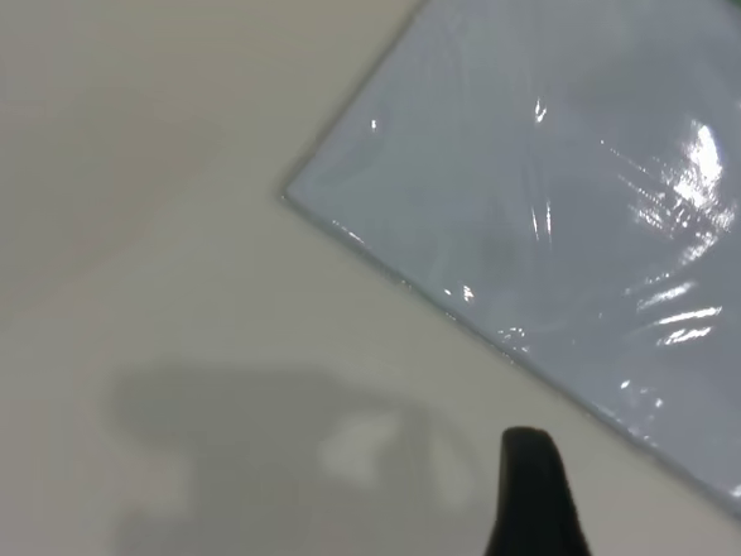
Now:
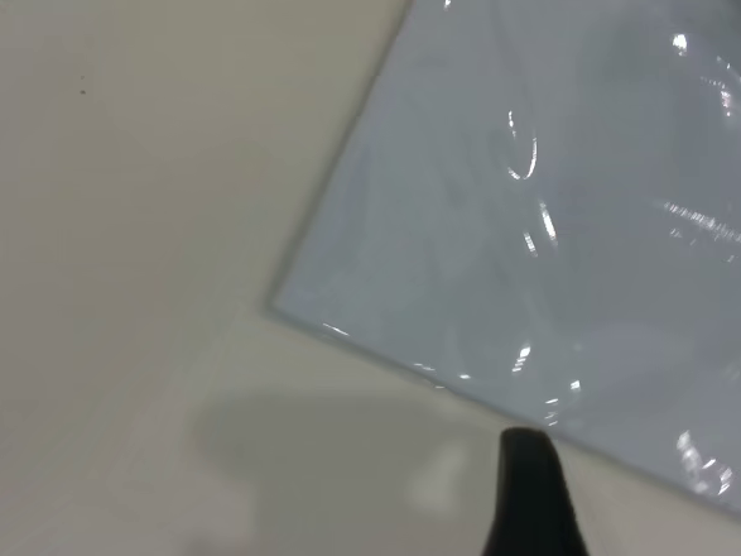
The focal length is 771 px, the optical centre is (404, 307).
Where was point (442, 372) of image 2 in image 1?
[430, 284]
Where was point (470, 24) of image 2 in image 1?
out of view
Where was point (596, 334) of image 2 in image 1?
[570, 276]
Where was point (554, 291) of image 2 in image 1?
[541, 232]
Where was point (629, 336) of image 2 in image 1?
[598, 284]
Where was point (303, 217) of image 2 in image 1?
[329, 120]
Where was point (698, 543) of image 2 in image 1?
[622, 472]
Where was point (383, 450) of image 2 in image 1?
[365, 342]
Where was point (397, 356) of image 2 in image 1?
[392, 262]
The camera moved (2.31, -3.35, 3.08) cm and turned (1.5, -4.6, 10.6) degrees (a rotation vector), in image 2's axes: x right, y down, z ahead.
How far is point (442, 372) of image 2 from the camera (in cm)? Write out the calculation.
Match in image 1: (430, 284)
Lens distortion: small
Corrected for the turn = (430, 284) rotated by (-1.5, 4.6, -10.6) degrees = (489, 294)
Shift in y = 294 − 372 = -78 px
Pixels from centre = 294 − 307 = -13 px
Depth = (focal length × move down − pixels from centre × move ahead) / shift = (771 × (-3.35) − (-13) × 3.08) / (-78) = (-2582.85 − (-40.04)) / (-78) = -2542.81 / (-78) = 32.6 cm
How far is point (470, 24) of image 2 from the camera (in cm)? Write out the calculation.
Match in image 1: out of view, so can't triangulate
Depth by eye ≈ 35.4 cm
